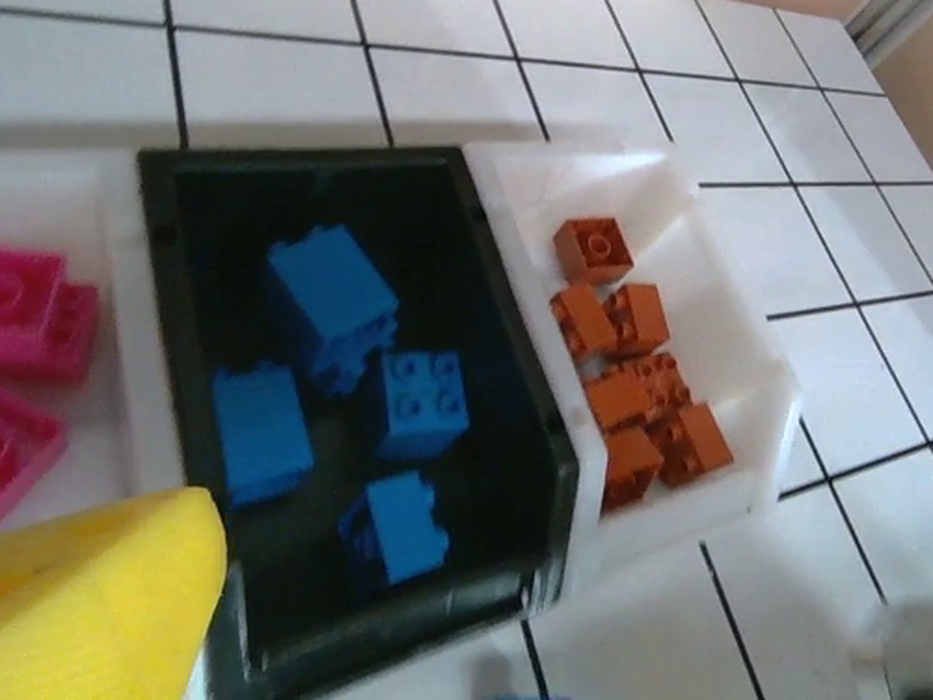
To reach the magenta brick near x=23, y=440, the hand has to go left.
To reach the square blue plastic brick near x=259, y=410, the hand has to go left.
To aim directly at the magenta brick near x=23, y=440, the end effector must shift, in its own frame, down.
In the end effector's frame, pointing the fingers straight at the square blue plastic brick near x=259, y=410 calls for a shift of 11.2 centimetres to the left and 9.1 centimetres down.
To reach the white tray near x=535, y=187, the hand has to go left.
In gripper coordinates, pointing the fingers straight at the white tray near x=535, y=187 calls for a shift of 2.0 centimetres to the left and 5.0 centimetres down.
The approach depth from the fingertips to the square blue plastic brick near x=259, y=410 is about 13.9 centimetres.
